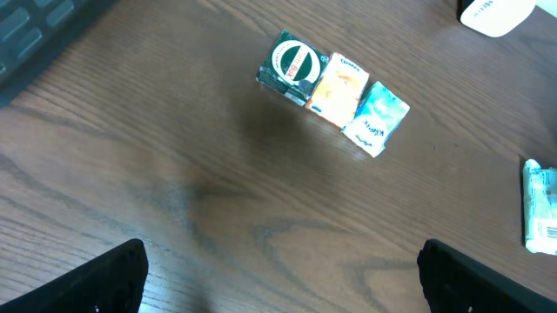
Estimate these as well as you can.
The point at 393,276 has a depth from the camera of 309 millimeters.
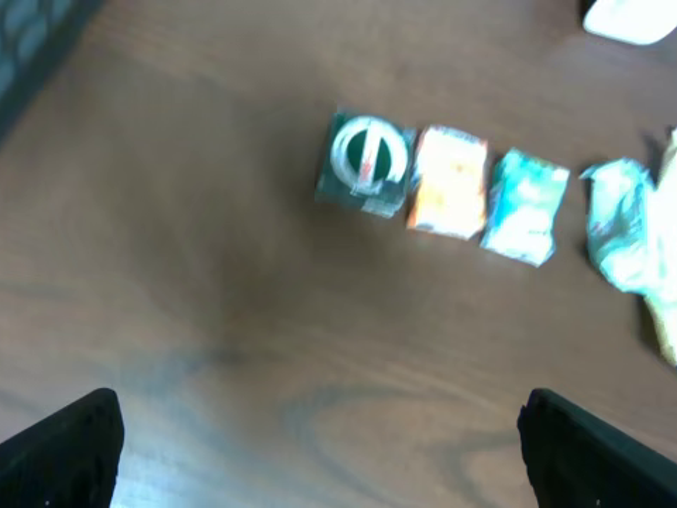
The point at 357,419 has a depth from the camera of 302 millimeters.
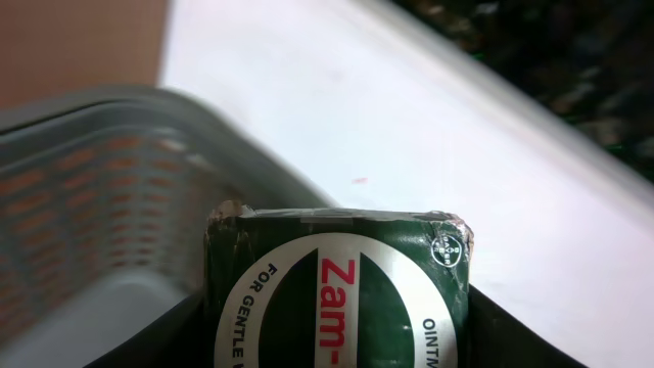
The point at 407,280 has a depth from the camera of 74 millimeters.
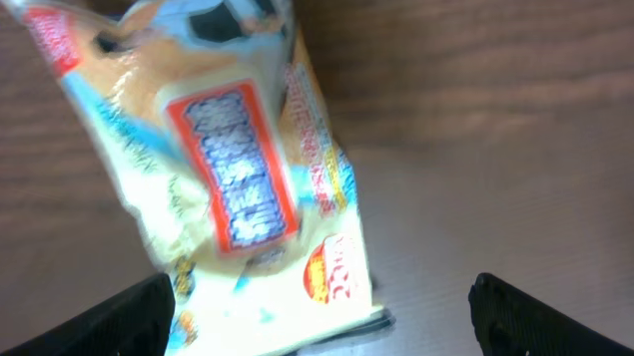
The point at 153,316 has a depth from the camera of 88 millimeters.
